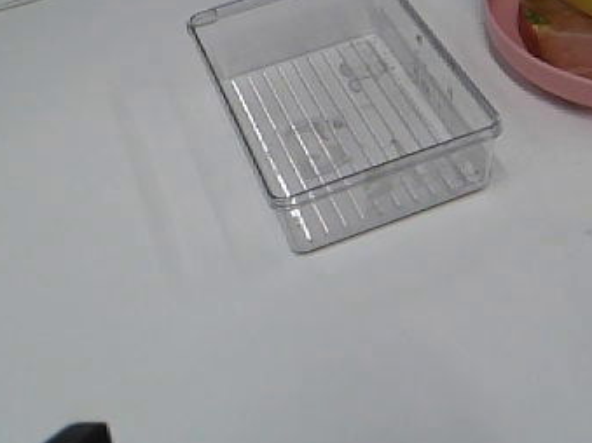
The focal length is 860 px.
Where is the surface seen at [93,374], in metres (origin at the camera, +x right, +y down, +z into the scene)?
(-0.102, 0.077, 0.445)

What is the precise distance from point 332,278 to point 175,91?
0.203 m

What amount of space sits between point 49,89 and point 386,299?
0.303 m

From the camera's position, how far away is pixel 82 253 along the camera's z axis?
1.653 feet

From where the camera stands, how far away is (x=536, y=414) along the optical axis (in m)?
0.388

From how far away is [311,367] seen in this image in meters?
0.427

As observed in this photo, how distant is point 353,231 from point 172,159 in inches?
5.36

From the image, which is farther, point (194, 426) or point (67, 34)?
point (67, 34)

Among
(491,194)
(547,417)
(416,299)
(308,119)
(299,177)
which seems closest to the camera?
(547,417)

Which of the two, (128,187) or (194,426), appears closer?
(194,426)

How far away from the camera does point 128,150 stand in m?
0.560

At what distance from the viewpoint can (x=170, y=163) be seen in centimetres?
54.7

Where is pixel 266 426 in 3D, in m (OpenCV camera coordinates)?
(-0.014, 0.097, 0.408)

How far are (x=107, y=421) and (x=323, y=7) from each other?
31.1cm

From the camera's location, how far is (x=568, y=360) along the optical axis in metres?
0.406

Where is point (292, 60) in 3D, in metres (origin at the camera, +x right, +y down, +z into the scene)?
(-0.002, -0.111, 0.600)

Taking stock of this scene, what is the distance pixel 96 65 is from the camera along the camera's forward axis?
2.059 feet

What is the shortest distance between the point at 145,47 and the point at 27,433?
30.8cm

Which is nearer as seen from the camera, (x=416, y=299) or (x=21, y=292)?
(x=416, y=299)

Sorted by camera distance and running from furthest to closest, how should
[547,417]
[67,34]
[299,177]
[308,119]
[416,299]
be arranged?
[67,34], [308,119], [299,177], [416,299], [547,417]

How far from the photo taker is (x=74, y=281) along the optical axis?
49.0 cm

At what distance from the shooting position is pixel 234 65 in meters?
0.595

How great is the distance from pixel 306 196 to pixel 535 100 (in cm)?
18.2
